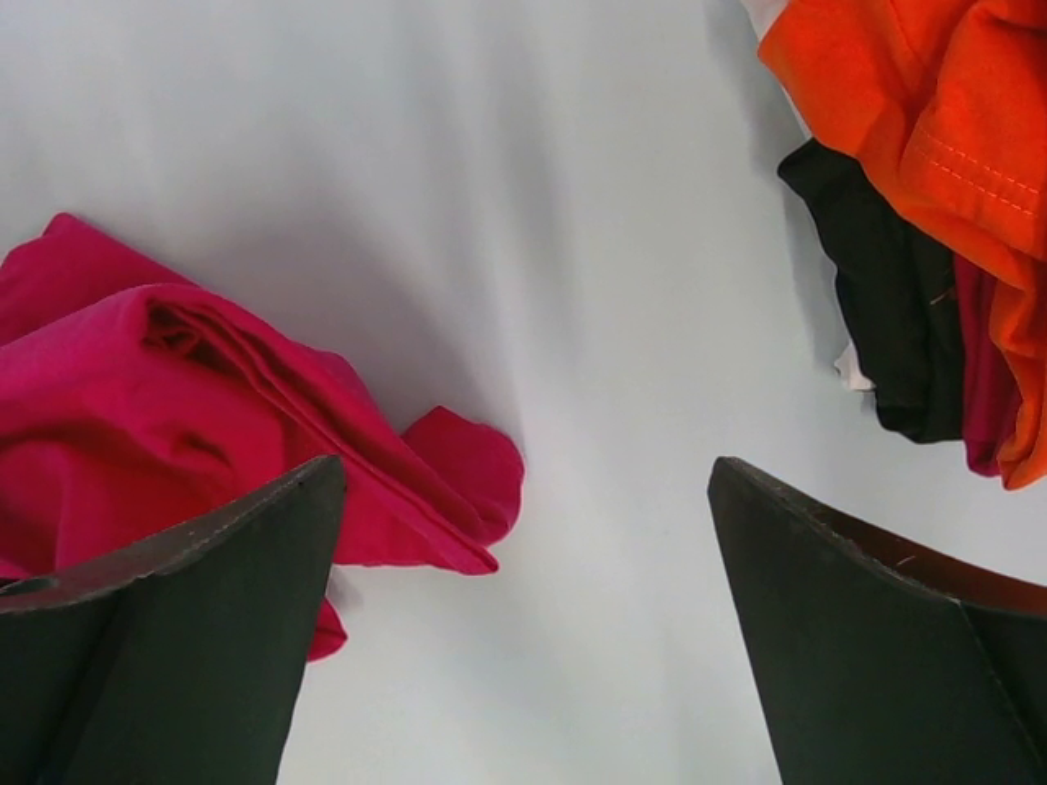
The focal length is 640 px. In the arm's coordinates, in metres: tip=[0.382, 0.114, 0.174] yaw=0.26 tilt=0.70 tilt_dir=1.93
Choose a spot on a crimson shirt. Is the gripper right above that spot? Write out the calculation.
Crimson shirt: pixel (213, 426)
Spot straight below the gripper: (557, 371)
Gap right in the picture ≈ -0.149 m
Gap up in the picture ≈ -0.019 m
Picture right, in the arm's axes = (cos(yaw), sin(yaw)) = (cos(0.26), sin(0.26)) = (0.966, 0.257)
Picture up, in the arm's axes = (-sin(yaw), cos(yaw)) = (-0.257, 0.966)
Move = gap right · picture right + gap up · picture up = -0.149 · (0.966, 0.257) + (-0.019) · (-0.257, 0.966) = (-0.139, -0.057) m
Target = tip + move = (0.382, 0.114) + (-0.139, -0.057) = (0.243, 0.057) m
Distance to move = √((-0.139)² + (-0.057)²) = 0.150 m
Lined up (within 0.02 m)? 0.150 ≥ 0.02, so no
